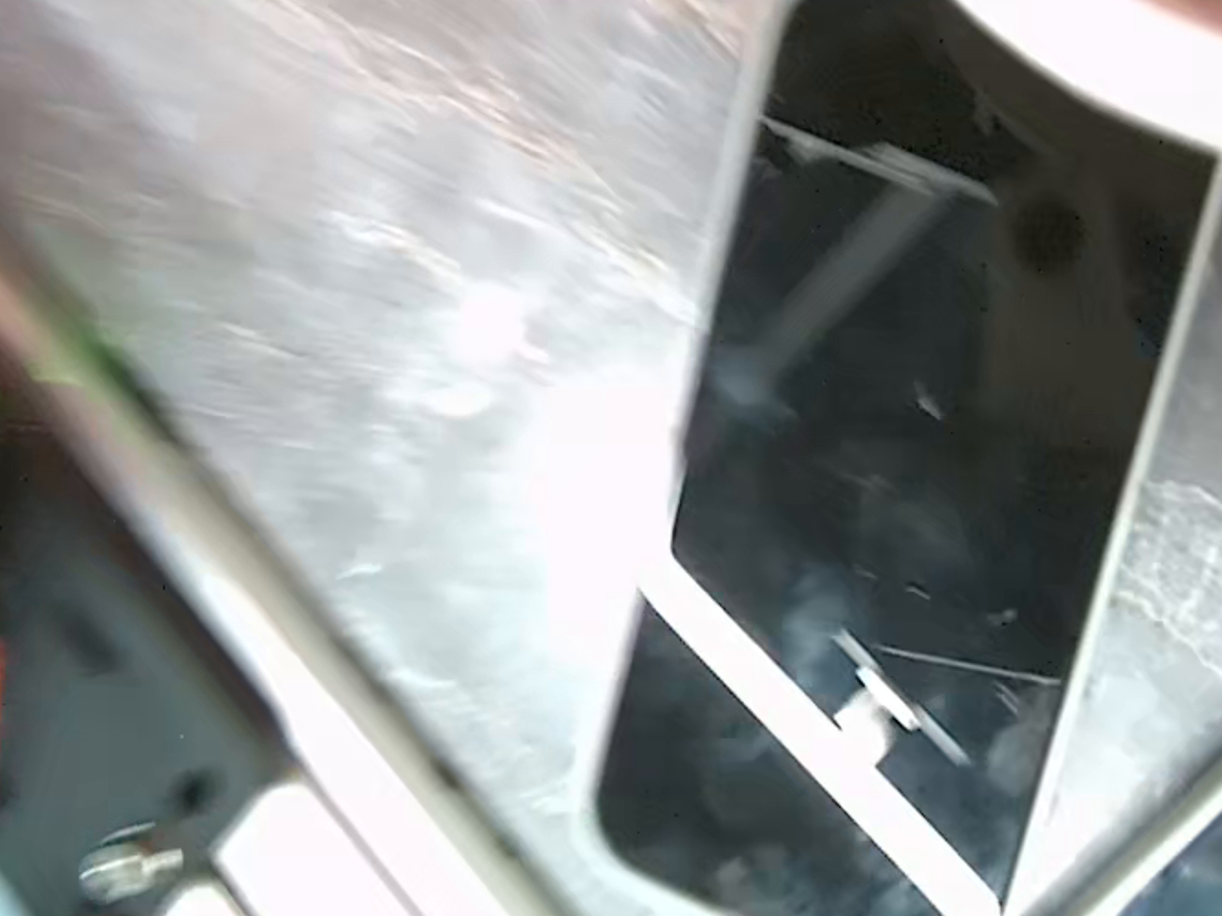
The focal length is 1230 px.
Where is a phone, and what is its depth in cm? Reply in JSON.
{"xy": [962, 240], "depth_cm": 19.8}
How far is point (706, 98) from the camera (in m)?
0.21
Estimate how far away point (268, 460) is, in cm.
24.2
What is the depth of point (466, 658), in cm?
23.1
